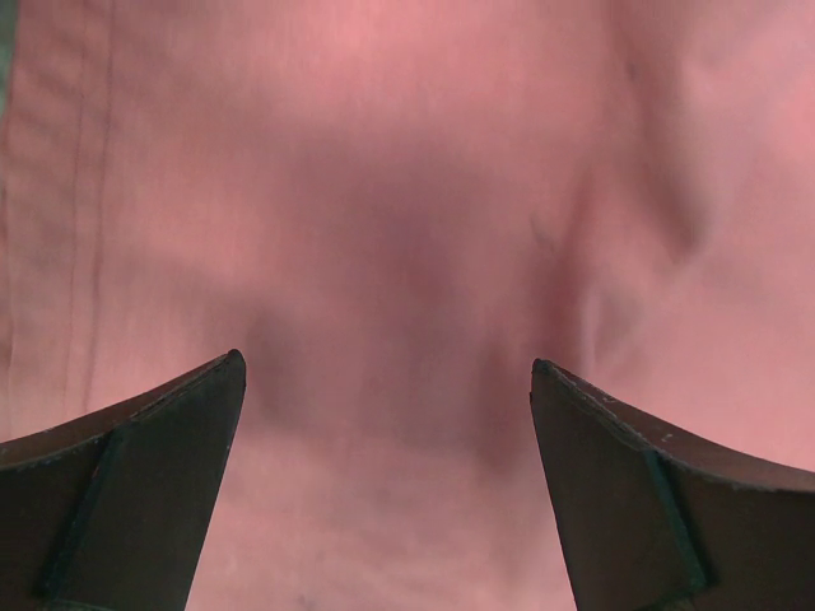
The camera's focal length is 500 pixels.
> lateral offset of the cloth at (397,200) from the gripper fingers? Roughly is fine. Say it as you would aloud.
right by three millimetres
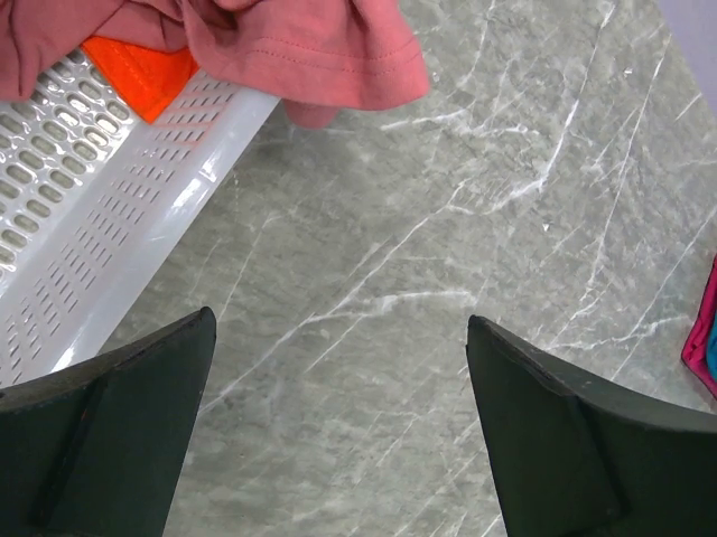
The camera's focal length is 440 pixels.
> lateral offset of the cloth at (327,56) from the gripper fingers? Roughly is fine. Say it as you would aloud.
left by seven millimetres
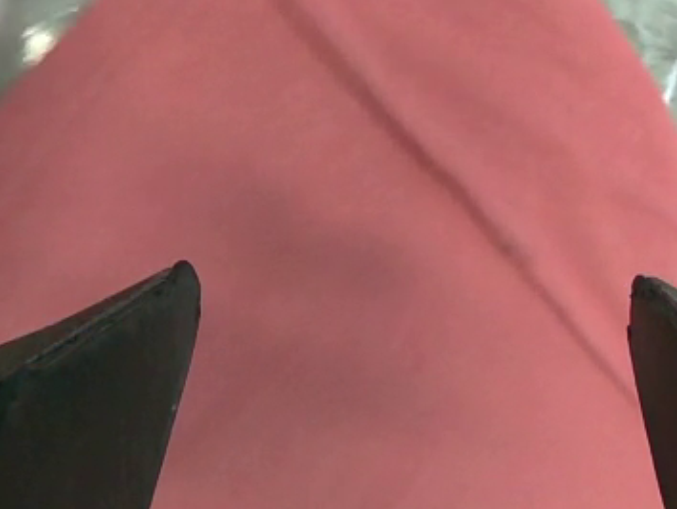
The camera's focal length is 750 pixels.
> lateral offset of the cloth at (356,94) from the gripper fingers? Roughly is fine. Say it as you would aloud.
left by twenty-eight millimetres
